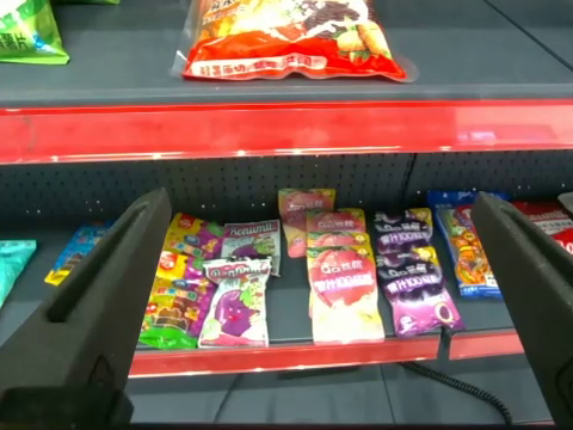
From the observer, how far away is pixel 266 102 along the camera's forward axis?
30.0cm

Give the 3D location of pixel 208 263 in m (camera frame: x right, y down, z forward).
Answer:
(-0.131, 0.082, 0.665)

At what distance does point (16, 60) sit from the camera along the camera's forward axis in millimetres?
347

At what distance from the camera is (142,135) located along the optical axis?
30.2 centimetres

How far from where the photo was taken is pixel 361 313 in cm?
62.4

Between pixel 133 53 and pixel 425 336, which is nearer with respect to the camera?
pixel 133 53

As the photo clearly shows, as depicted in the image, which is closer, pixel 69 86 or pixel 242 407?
pixel 69 86

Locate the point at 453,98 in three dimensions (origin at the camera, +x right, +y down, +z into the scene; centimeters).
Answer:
(13.0, -9.1, 30.6)

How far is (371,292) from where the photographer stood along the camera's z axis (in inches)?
25.23

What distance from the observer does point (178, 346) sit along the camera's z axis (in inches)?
23.09

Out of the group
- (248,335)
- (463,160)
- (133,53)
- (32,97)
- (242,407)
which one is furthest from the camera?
(242,407)

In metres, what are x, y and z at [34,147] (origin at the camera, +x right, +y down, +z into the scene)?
(-0.193, -0.051, 0.305)

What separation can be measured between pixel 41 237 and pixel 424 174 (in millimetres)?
750

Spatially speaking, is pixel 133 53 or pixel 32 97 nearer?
pixel 32 97

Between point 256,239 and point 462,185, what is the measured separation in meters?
0.428

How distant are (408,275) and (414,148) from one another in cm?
40.8

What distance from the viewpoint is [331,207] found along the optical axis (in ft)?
2.595

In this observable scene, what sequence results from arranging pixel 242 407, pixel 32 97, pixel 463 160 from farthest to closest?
pixel 242 407, pixel 463 160, pixel 32 97

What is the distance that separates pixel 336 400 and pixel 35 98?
34.20 inches

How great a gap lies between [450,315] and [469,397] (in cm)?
45.4

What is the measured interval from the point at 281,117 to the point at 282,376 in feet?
2.601

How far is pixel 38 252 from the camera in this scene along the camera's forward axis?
743 mm

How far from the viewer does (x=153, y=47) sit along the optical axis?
370mm
